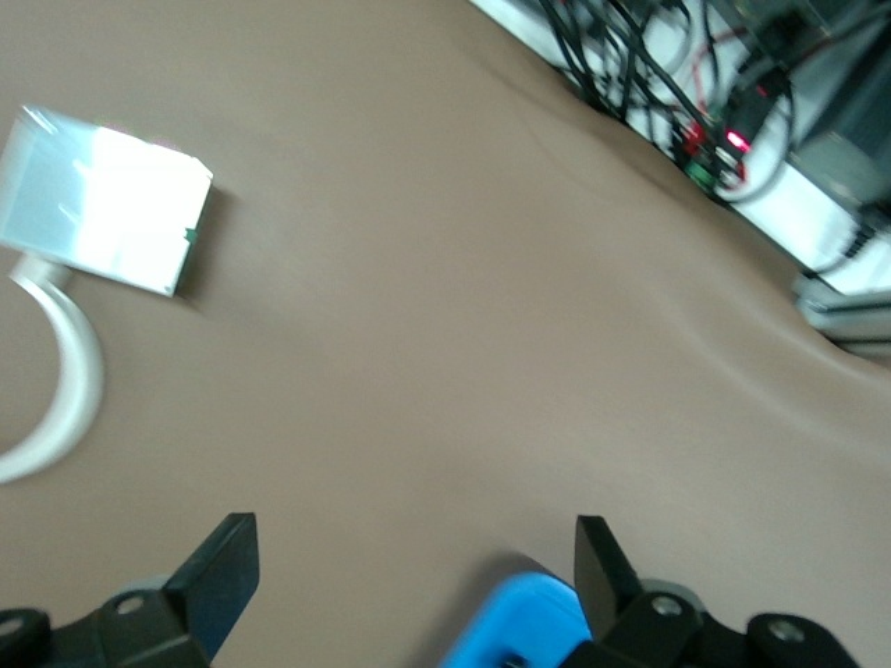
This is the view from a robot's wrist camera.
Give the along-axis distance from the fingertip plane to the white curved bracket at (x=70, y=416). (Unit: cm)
23.5
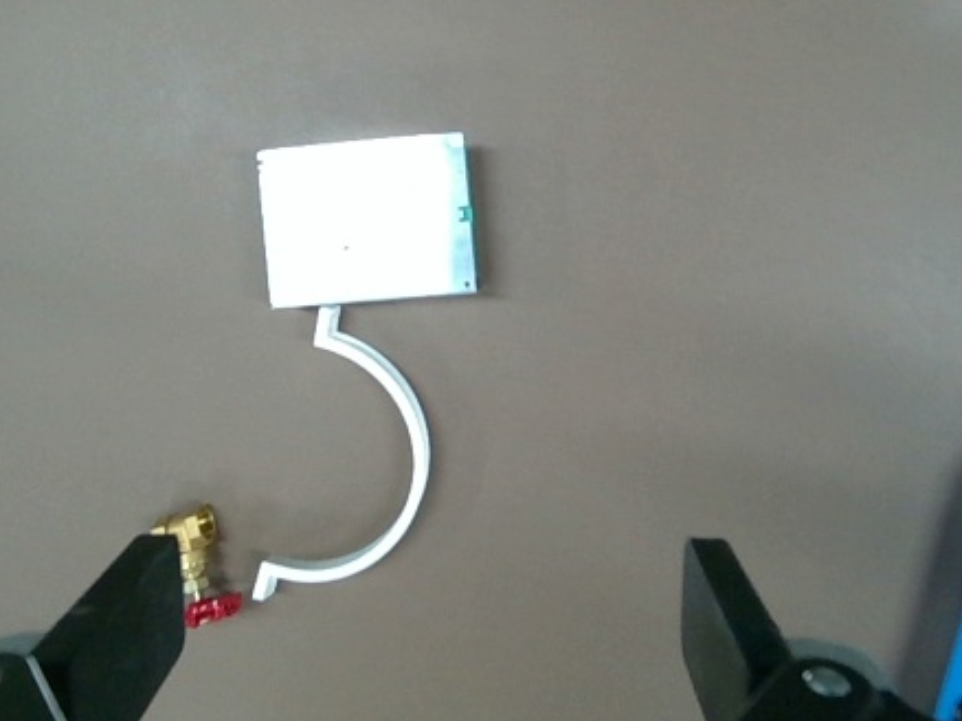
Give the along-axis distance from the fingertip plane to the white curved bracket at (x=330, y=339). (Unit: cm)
37.6
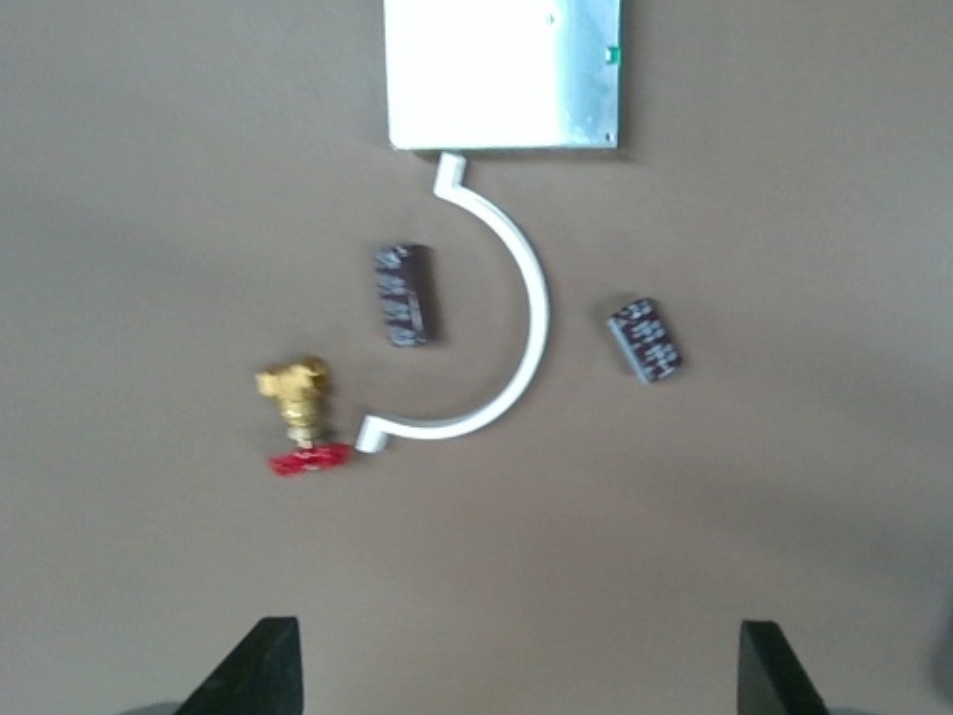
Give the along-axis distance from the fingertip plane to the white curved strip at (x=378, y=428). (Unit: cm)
32.2
